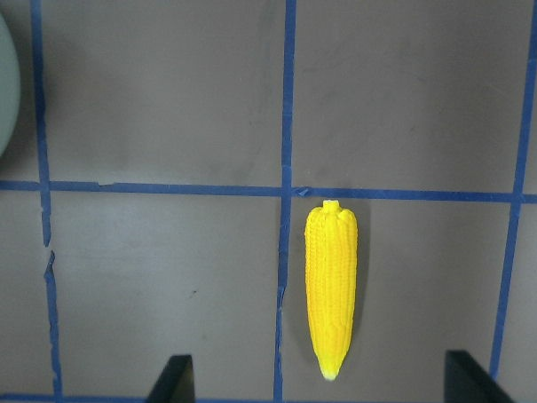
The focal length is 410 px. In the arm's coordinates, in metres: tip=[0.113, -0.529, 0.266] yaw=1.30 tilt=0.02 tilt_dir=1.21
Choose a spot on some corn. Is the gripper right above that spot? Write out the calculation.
Corn: pixel (330, 233)
Going straight down, the gripper lands at: (295, 243)
Error right in the image ~ 0.032 m
Error up in the image ~ 0.017 m
Image right, in the arm's axes = (cos(yaw), sin(yaw)) = (cos(1.30), sin(1.30)) = (0.267, 0.964)
Image up, in the arm's axes = (-sin(yaw), cos(yaw)) = (-0.964, 0.267)
Move = error right * image right + error up * image up = 0.032 * (0.267, 0.964) + 0.017 * (-0.964, 0.267) = (-0.008, 0.035) m
Goal = tip + move = (0.113, -0.529) + (-0.008, 0.035) = (0.105, -0.494) m
Distance to move = sqrt((-0.008)**2 + 0.035**2) = 0.036 m
Lined up (within 0.02 m)? 0.036 >= 0.02, so no
